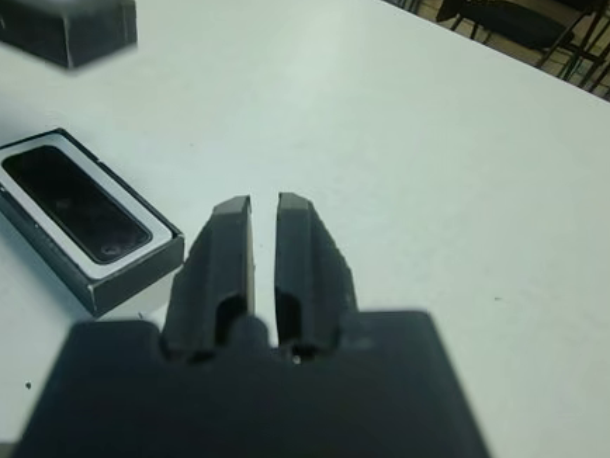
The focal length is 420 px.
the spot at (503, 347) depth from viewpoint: 8.8 inches.
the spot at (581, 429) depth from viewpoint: 7.9 inches.
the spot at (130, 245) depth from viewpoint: 7.1 inches.
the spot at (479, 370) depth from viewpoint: 8.3 inches.
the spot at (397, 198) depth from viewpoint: 11.5 inches.
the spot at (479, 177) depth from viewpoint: 13.2 inches.
